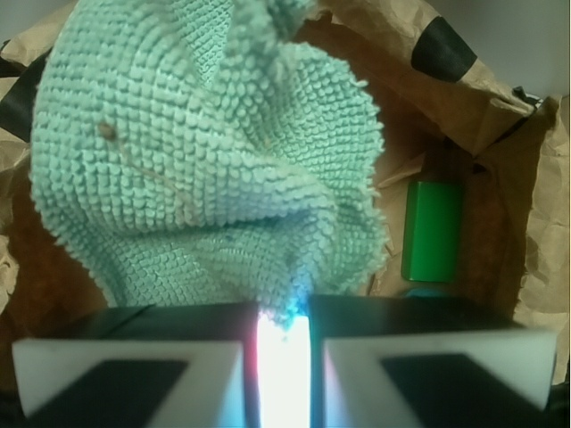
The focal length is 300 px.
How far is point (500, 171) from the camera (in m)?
0.133
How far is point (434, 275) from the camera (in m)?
0.182
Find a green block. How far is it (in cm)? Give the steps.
Location: (433, 220)
Edge pixels: (428, 280), (436, 183)
Size in the image = √((436 − 428)² + (280 − 183)²) = 97 px
True size ≈ 6.2 cm
Distance from the camera = focal length × true size / size in the image = 300 × 6.2 / 97 = 19.2 cm
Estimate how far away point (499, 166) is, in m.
0.129
